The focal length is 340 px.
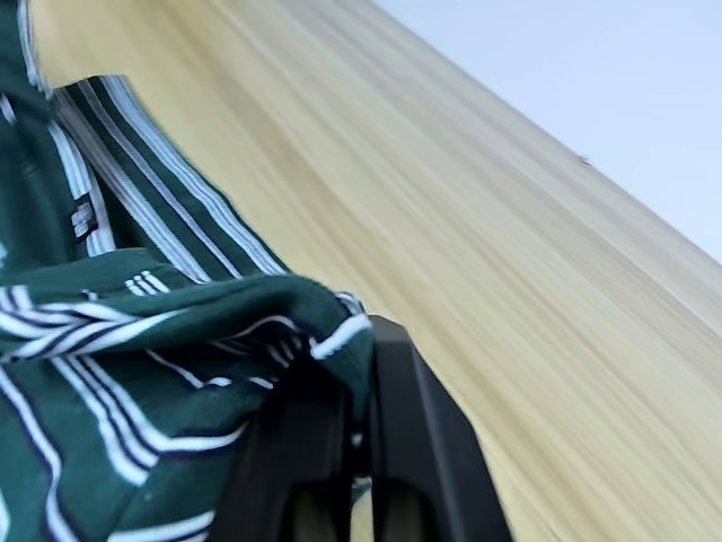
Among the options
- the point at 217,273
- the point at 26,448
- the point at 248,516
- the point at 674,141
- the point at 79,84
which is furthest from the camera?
the point at 674,141

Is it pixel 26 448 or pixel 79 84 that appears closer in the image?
pixel 26 448

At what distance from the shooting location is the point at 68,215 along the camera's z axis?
0.16 meters

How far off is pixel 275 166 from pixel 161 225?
0.343ft

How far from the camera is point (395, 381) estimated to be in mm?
63

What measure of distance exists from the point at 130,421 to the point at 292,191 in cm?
18.1

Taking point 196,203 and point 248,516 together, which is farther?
point 196,203

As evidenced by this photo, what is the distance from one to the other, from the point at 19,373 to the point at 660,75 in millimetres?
668

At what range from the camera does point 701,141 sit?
42.2cm

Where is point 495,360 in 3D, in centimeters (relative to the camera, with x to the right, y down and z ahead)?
(8.4, 4.3, 21.3)

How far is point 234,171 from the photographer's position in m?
0.24

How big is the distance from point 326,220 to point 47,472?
0.615 ft

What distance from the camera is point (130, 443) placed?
0.11m

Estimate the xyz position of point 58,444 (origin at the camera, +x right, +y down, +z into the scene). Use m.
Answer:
(-0.097, 0.049, 0.109)

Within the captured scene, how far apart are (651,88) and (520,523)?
561mm

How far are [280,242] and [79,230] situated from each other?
9.7 cm

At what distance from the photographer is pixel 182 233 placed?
186 mm

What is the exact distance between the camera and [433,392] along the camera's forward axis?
6.3 cm

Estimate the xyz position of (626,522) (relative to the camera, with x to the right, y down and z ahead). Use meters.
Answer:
(0.137, 0.119, 0.174)

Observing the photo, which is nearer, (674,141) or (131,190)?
(131,190)

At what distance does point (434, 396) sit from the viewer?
2.47 inches

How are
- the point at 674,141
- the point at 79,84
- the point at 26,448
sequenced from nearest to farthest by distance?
1. the point at 26,448
2. the point at 79,84
3. the point at 674,141

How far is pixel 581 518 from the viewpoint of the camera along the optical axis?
168 millimetres
